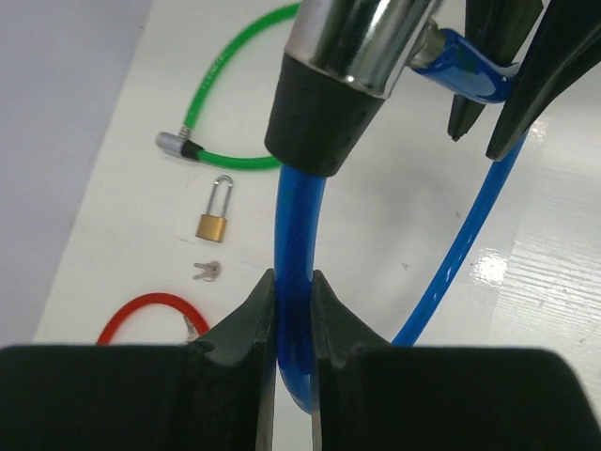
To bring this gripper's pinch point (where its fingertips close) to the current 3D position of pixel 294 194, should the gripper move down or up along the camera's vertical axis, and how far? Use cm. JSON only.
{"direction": "up", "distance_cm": 2.8}

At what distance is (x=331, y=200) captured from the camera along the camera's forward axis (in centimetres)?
35.1

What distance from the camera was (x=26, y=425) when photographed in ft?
0.099

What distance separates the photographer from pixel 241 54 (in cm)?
42.5

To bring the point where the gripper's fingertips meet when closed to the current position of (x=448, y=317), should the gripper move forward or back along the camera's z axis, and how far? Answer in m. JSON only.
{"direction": "forward", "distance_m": 0.145}

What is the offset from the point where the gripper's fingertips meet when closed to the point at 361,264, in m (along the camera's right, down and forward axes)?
(0.056, 0.012, 0.181)

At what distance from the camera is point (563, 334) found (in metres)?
0.263

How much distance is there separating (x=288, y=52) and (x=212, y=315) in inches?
13.53

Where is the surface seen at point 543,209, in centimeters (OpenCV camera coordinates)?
(18.7, -1.7, 28.1)

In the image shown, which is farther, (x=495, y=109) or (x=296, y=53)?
(x=495, y=109)

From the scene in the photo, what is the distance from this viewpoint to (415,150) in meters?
0.327

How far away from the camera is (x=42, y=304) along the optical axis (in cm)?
48.4

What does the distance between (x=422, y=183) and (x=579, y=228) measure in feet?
0.397

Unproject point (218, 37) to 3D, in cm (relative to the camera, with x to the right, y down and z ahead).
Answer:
(-10.4, -23.7, 44.4)

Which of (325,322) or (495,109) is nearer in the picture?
(325,322)

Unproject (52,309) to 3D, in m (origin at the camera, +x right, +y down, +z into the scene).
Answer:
(-0.334, 0.105, 0.480)

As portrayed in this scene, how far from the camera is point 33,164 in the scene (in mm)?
430

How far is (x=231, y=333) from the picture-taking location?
83mm

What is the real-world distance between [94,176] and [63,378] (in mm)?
535

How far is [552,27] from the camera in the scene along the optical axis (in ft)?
0.322

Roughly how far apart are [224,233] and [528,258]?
28.2 centimetres

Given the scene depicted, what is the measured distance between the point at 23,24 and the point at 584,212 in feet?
1.848

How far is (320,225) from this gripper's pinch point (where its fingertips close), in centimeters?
20.4

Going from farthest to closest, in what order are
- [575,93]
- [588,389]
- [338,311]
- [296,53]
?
[575,93], [588,389], [338,311], [296,53]

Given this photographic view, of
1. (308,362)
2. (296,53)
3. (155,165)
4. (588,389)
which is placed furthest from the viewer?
(155,165)

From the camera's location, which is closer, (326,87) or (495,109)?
(326,87)

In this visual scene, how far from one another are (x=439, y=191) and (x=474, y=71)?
8.58 inches
